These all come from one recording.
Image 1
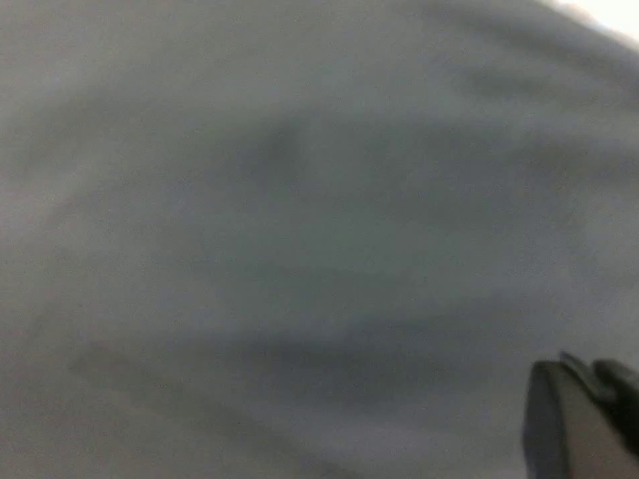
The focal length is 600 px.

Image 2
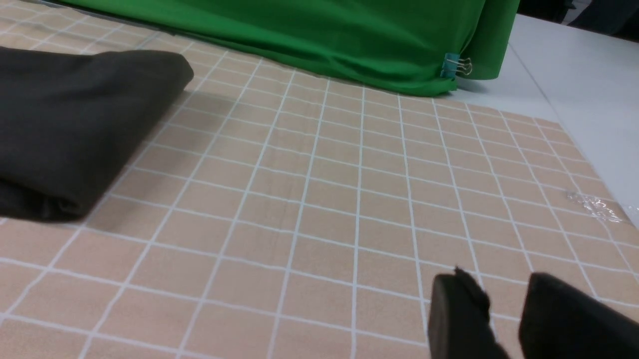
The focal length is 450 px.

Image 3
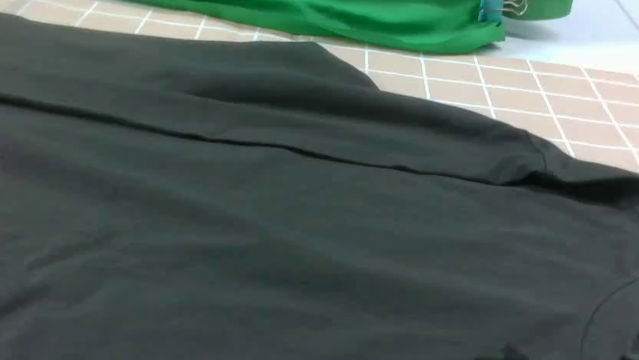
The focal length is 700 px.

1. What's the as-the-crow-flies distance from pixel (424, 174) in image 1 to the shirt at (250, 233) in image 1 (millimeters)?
68 mm
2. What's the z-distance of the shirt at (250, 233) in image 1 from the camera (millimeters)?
226 mm
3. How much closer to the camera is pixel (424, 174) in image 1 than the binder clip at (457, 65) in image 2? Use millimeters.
422 mm
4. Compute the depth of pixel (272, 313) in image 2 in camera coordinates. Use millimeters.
283 mm
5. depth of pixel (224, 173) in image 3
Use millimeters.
425 mm
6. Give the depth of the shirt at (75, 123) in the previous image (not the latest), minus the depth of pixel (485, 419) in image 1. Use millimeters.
115 mm
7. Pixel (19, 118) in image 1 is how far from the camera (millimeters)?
223 mm
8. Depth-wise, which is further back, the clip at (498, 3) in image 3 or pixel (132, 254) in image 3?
The clip at (498, 3) in image 3
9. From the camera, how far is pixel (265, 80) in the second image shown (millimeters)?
568 mm
